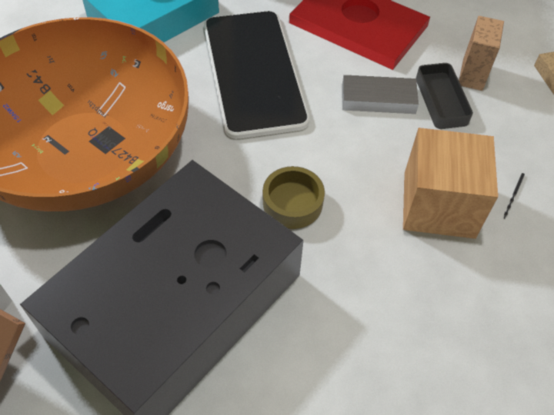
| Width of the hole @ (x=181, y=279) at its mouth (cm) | 0.7 |
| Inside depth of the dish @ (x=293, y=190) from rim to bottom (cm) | 1.6 |
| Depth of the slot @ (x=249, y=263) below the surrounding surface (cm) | 0.7 |
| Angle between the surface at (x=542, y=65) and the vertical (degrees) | 1 |
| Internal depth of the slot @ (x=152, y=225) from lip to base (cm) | 1.4 |
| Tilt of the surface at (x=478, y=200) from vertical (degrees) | 0 |
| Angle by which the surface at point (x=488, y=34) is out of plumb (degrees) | 90 |
